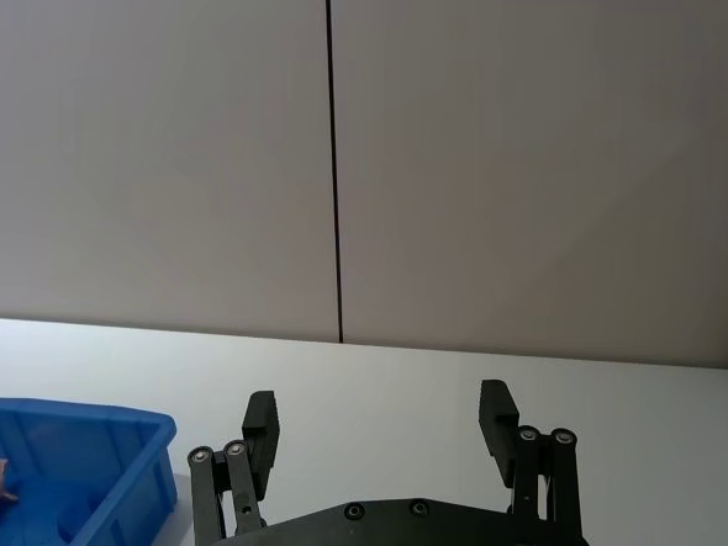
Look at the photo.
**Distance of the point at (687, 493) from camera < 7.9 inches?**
no

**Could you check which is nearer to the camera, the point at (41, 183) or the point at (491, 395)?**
the point at (491, 395)

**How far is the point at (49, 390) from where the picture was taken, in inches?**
roughly 19.2 inches

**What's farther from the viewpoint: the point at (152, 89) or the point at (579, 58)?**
the point at (152, 89)

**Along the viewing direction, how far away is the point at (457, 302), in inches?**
roughly 20.5 inches

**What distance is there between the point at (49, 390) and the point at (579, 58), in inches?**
roughly 23.1 inches

